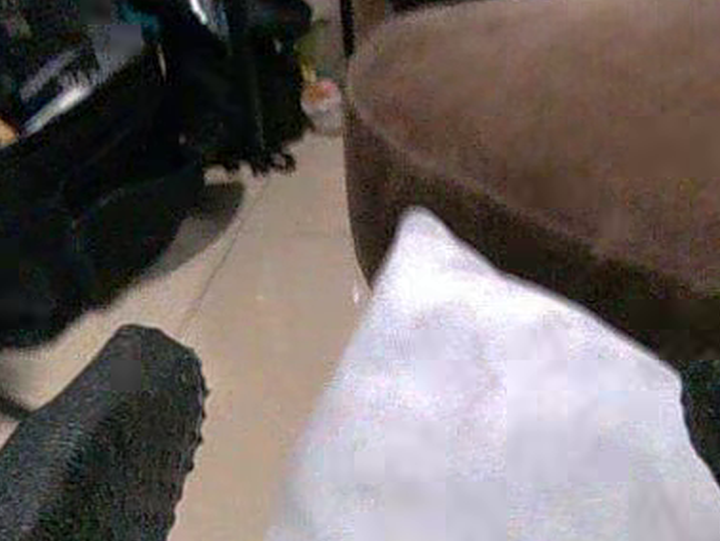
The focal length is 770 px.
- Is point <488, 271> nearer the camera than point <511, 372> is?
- No
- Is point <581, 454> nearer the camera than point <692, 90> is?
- Yes
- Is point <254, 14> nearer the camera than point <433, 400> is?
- No
